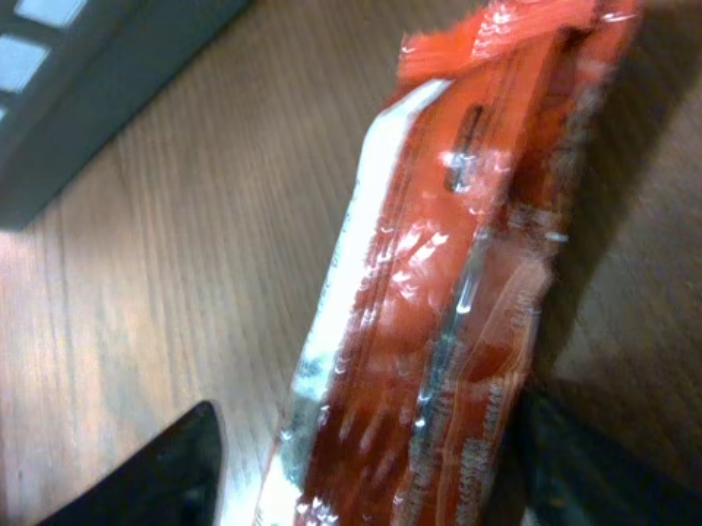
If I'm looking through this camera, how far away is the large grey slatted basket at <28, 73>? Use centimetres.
Around 16.0 centimetres
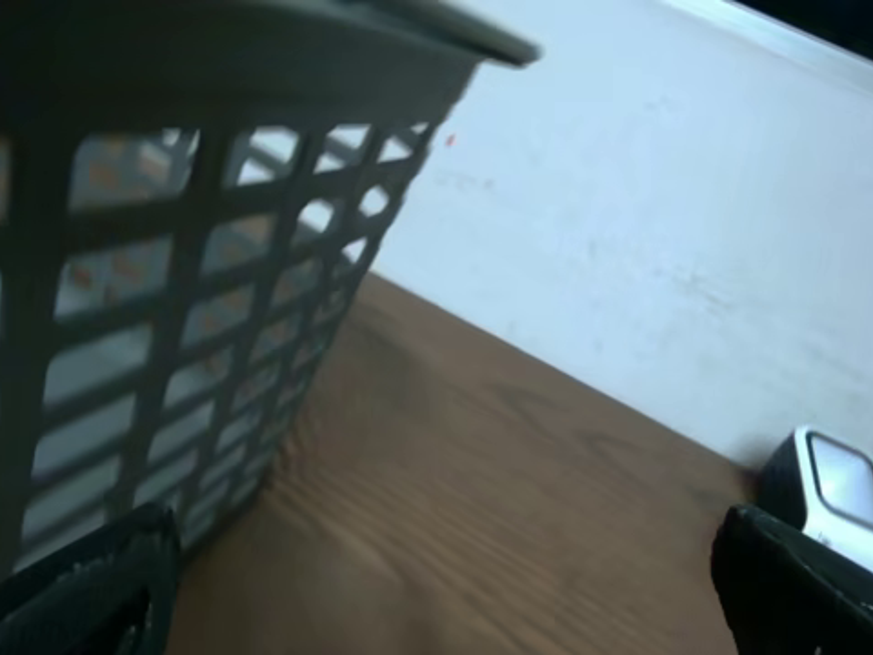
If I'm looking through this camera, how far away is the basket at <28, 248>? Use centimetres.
Around 9.6 centimetres
